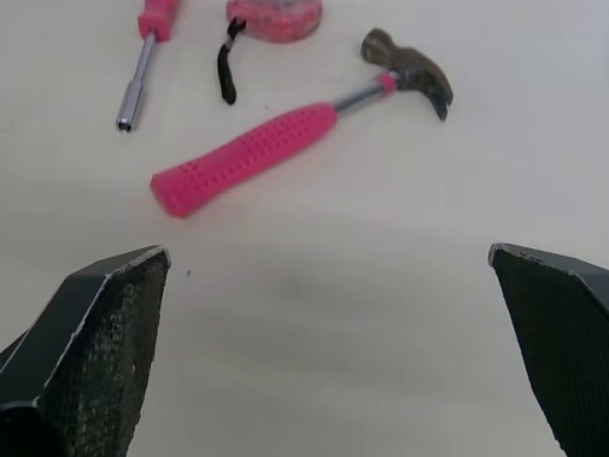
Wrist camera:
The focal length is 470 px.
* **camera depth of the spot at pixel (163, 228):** 20.5 centimetres
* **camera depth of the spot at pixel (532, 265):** 8.7 centimetres
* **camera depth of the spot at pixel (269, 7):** 30.8 centimetres
